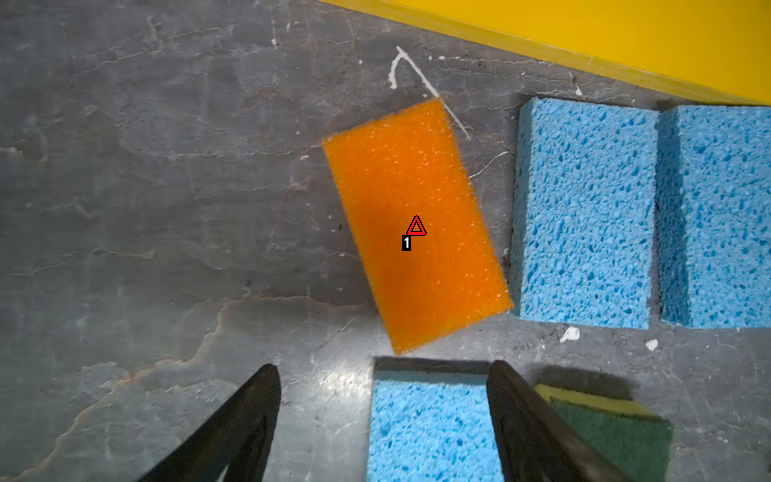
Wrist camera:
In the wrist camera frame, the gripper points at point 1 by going up.
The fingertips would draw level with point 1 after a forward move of 0.067 m.
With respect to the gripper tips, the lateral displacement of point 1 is 0.018 m right.
